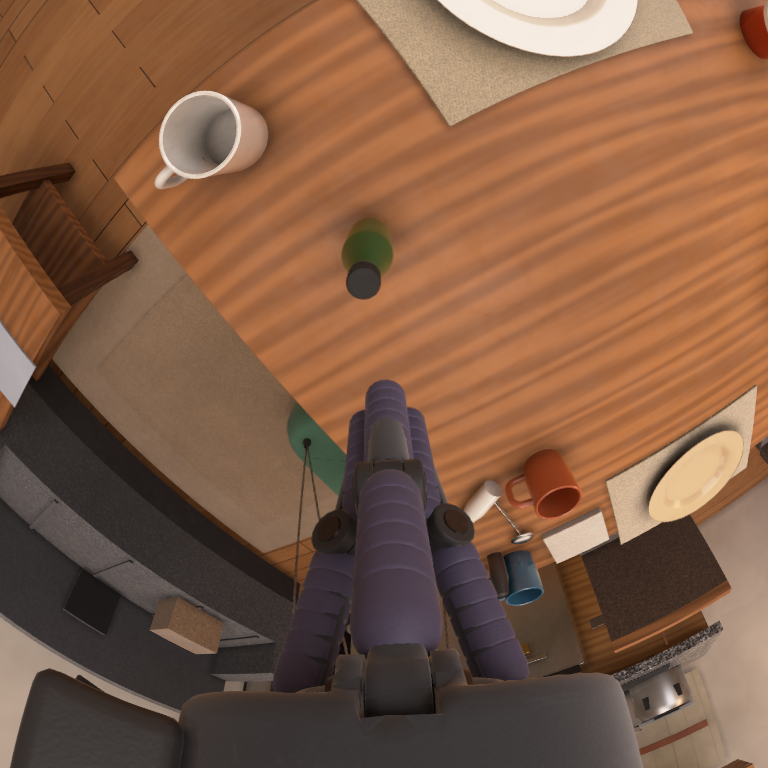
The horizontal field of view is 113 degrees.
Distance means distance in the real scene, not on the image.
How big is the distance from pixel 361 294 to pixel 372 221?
14.3cm

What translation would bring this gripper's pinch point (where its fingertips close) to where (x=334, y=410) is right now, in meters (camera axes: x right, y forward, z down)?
(-0.068, 0.391, 0.020)

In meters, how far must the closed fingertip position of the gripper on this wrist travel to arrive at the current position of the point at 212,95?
0.310

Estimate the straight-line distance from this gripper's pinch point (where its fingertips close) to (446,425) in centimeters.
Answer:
41.8

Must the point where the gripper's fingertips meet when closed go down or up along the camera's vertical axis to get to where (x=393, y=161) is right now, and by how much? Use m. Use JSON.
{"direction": "up", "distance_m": 0.246}

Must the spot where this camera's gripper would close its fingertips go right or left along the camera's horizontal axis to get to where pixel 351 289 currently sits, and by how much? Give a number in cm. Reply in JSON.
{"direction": "left", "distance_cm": 2.3}

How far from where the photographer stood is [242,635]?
161.9 cm

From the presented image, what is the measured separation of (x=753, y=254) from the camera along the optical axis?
1.249 feet

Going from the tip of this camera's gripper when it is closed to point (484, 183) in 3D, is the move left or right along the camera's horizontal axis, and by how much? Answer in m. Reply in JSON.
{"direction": "right", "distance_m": 0.106}

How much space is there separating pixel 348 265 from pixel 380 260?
0.026m

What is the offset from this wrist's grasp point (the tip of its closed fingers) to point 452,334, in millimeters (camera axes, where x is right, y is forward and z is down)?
(82, 332, -76)

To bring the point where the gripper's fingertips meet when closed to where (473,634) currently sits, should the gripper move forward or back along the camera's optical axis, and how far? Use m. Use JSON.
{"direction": "back", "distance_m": 0.055}

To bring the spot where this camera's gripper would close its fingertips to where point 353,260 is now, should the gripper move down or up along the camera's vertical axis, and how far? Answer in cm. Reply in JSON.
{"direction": "up", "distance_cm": 11.1}

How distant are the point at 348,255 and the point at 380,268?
31mm

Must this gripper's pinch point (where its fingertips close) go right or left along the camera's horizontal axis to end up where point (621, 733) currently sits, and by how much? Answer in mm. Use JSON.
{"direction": "right", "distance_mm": 30}

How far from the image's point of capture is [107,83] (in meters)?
0.755

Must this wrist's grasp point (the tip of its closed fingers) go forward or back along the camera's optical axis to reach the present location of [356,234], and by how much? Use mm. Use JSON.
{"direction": "forward", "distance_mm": 181}

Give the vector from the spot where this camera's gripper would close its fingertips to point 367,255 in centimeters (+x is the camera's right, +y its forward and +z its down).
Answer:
(-1.4, 15.3, -11.4)

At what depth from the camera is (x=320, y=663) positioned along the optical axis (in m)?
0.074

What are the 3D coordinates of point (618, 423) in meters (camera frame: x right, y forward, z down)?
(0.378, 0.545, 0.064)
